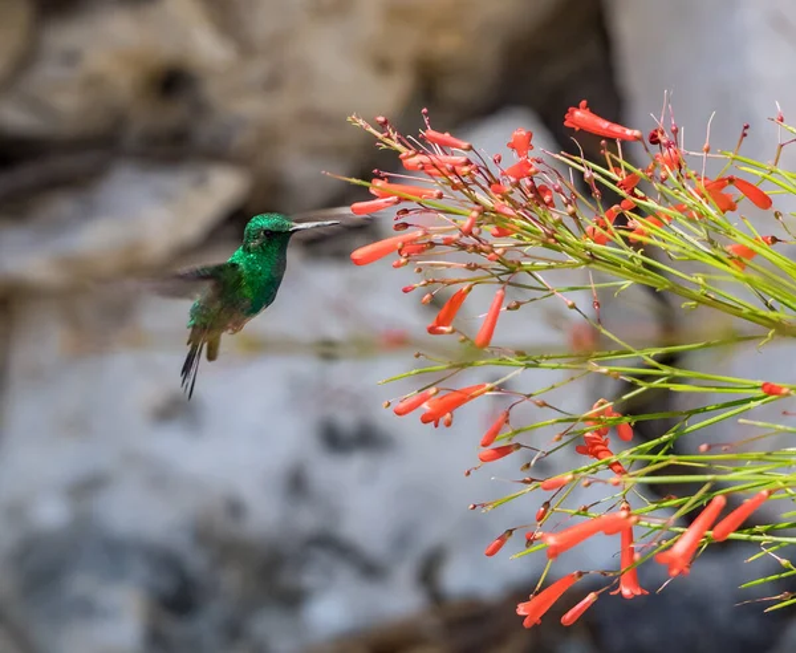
- real length of the red flower bud at pixel (384, 247): 2.5 centimetres
- length estimate for the red tubular flower at pixel (585, 532): 2.7 centimetres
- the green hummingbird at pixel (239, 286) width (real): 2.7 centimetres
- depth reading for the red flower bud at pixel (384, 247): 45.0 centimetres
- depth reading for the red tubular flower at pixel (585, 532): 41.4 centimetres
